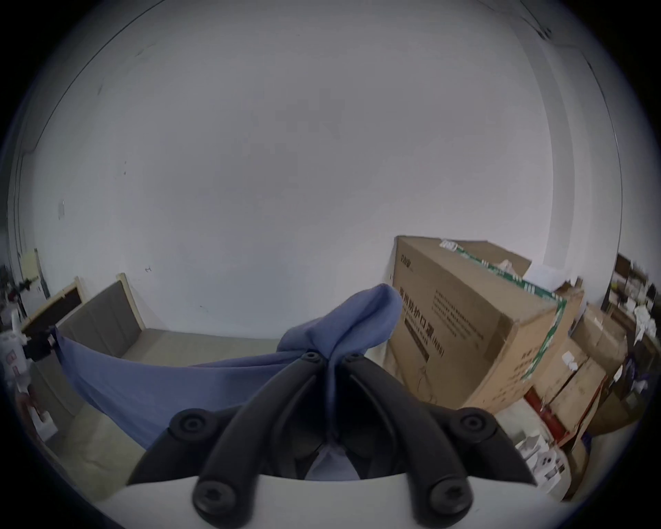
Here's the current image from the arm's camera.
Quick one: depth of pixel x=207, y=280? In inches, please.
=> 31.5
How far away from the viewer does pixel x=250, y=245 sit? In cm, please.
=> 76.7
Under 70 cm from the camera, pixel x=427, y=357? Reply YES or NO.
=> YES.
